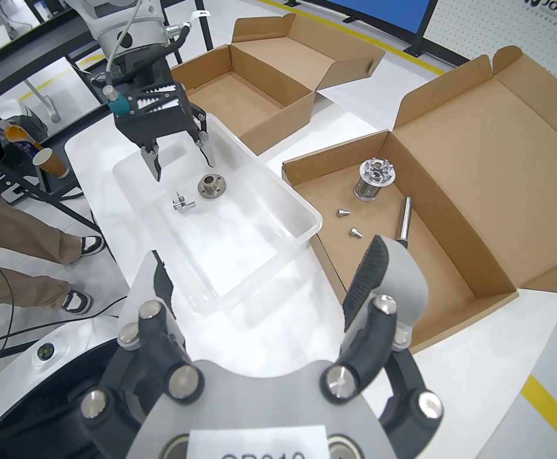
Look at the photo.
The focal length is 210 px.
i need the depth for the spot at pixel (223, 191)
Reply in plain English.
The depth of the spot at pixel (223, 191) is 16 inches.
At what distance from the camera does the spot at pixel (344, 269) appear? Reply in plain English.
Along the camera's viewing axis, the spot at pixel (344, 269) is 13 inches out.
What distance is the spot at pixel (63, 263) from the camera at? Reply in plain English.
Along the camera's viewing axis, the spot at pixel (63, 263) is 37 inches out.
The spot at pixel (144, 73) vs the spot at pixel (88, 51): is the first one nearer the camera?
yes
